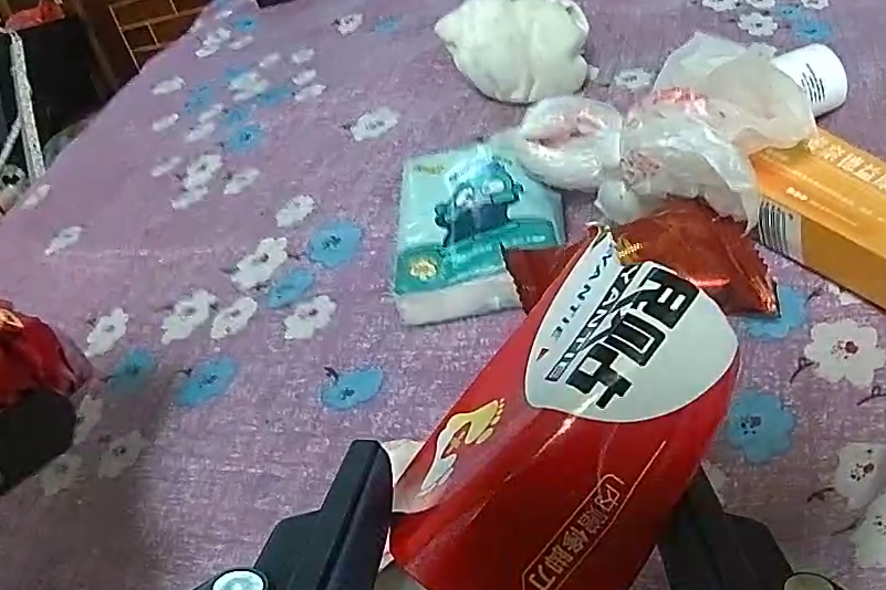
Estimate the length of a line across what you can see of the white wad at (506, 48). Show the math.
True span ≈ 6.6 cm
Endpoints: (453, 61), (589, 30)
Span in pixels = √((589 − 453)² + (61 − 30)²) = 139 px
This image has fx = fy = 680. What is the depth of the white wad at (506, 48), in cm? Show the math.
Depth = focal length × true span / span in pixels = 680 × 6.6 / 139 = 32.3 cm
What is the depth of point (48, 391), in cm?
15.6
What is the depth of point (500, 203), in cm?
22.7
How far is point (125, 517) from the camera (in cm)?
18.2
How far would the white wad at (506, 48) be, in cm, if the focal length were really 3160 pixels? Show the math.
Depth = focal length × true span / span in pixels = 3160 × 6.6 / 139 = 150.0 cm
